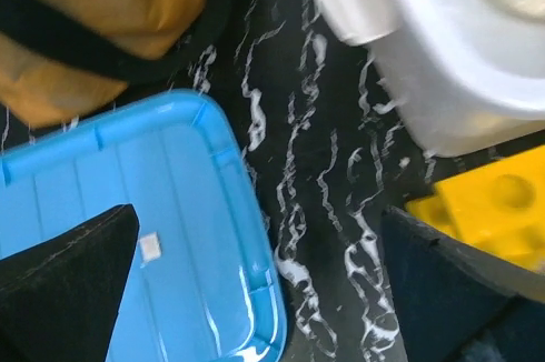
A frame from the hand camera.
Turning the image 90 degrees clockwise, in which half would the white tub seen at <478, 77> land, top or bottom?
(A) bottom
(B) top
-> A
Suppose a robot must pull the white tub seen at <478, 77>, not push it, so it ends up further off-centre in the image. Which side of the white tub seen at <478, 77> should the gripper hold, left or right?
(A) right
(B) left
-> A
